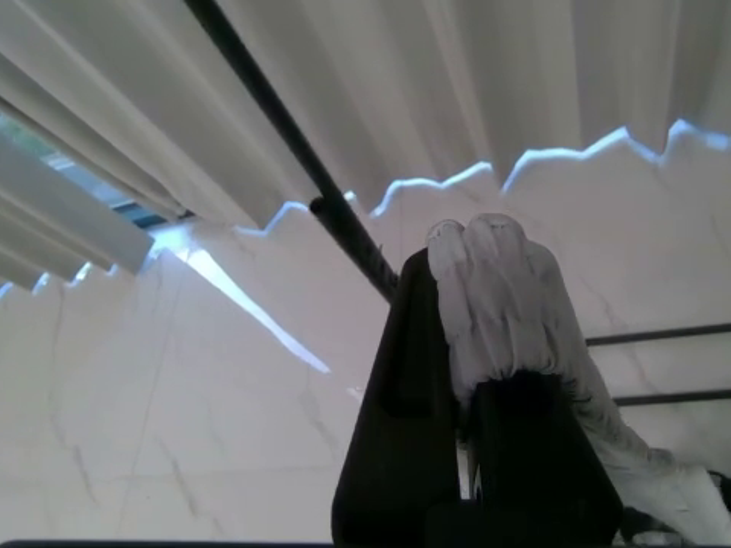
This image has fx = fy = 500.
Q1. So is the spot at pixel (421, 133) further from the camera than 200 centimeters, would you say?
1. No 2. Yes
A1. 1.

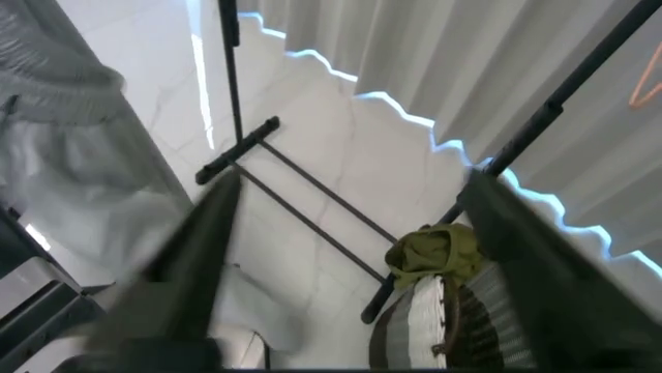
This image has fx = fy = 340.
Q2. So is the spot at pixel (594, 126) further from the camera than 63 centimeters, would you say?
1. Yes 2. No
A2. 1.

